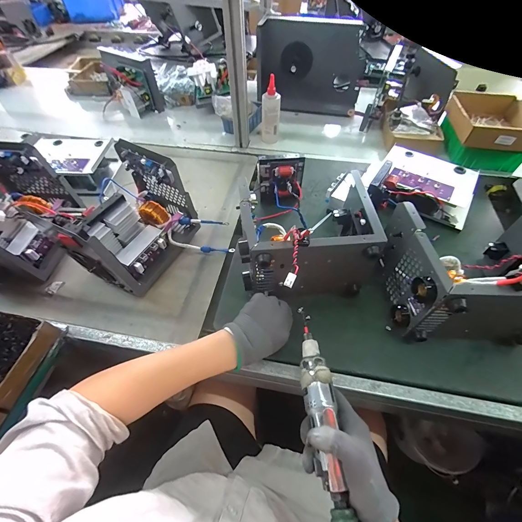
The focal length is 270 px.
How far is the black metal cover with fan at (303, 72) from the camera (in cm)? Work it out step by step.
Edge pixels: (257, 65), (362, 65)
True span ~ 35.2 cm
Span in the image = 362 - 257 = 105 px
Distance from the camera = focal length * true span / span in the image = 270 * 35.2 / 105 = 90.5 cm
